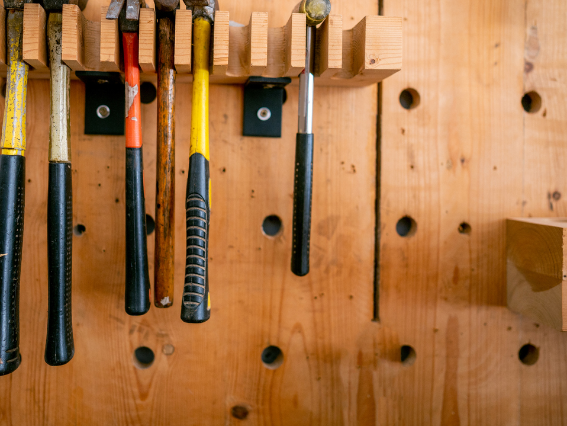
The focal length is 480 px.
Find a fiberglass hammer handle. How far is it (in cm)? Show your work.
Location: (199, 185)
Edge pixels: (195, 321), (201, 19)
Size in pixels = √((201 − 195)² + (321 − 19)²) = 302 px
True size ≈ 23.8 cm
Distance = focal length × true size ÷ size in pixels = 480 × 23.8 ÷ 302 = 37.8 cm
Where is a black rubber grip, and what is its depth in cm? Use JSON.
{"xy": [3, 271], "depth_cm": 36.4}
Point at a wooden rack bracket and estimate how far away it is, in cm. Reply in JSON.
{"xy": [231, 44], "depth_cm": 41.2}
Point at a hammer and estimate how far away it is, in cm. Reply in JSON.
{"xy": [9, 166], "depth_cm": 37.0}
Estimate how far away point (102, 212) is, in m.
0.464
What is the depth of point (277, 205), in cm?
47.8
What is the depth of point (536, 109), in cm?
50.4
